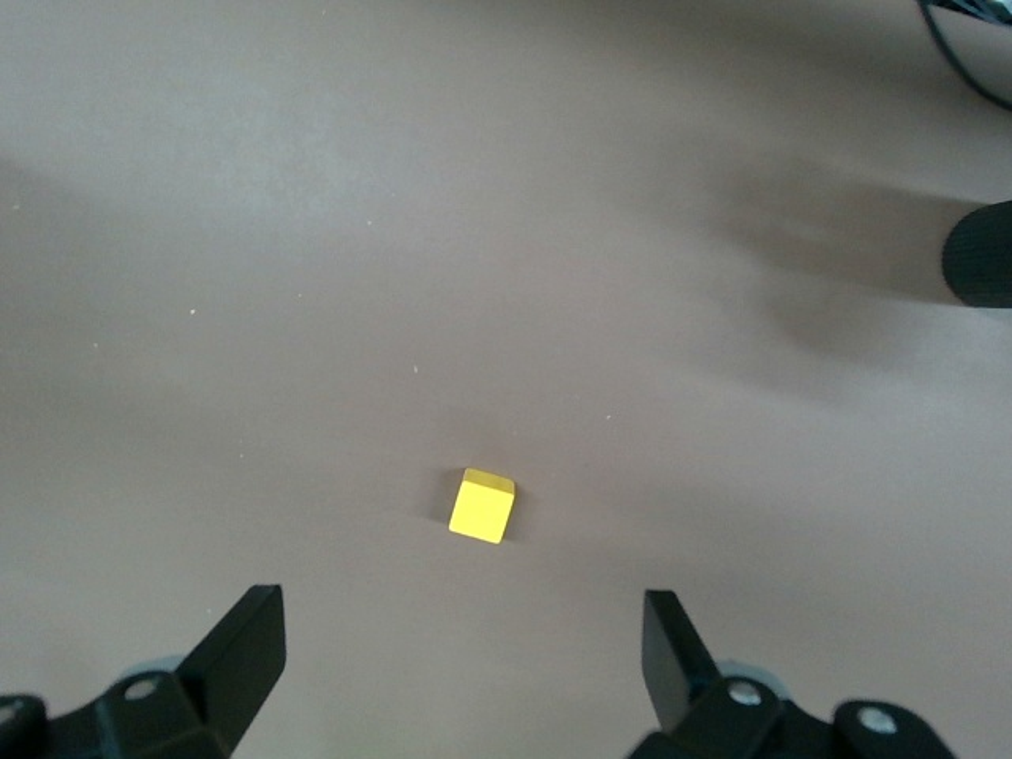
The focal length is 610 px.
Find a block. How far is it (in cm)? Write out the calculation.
Pixel: (483, 506)
Edge pixels: (474, 536), (492, 475)
Size in the image = √((492 - 474)² + (536 - 475)²) = 64 px
Actual size ≈ 5.8 cm
Distance from the camera = focal length × actual size / size in the image = 610 × 5.8 / 64 = 55.3 cm
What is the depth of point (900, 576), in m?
0.610
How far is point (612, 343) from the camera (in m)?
0.584
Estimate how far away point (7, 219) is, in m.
0.576
